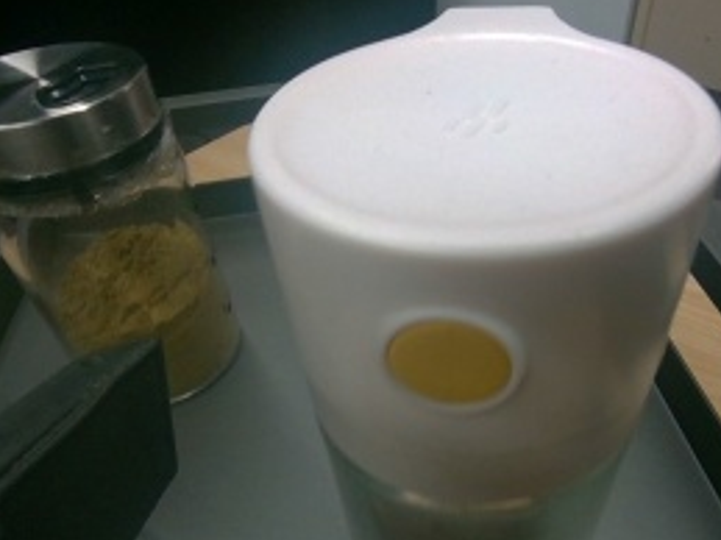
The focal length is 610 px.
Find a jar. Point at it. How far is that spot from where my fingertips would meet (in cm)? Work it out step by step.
Where the fingertips would meet: at (453, 352), depth ≈ 11.2 cm
Jar: at (51, 115), depth ≈ 13.6 cm
Ahead = object depth - fingertip depth = 13.6 - 11.2 = 2.4 cm
Right of the fingertips ≈ -8.9 cm
Down from the fingertips ≈ -5.2 cm
Distance = √(ahead² + right² + down²) = √(2.4² + (-8.9)² + (-5.2)²) = 10.6 cm
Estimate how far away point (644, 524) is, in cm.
17.4
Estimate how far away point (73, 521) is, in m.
0.07
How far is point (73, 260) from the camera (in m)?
0.16
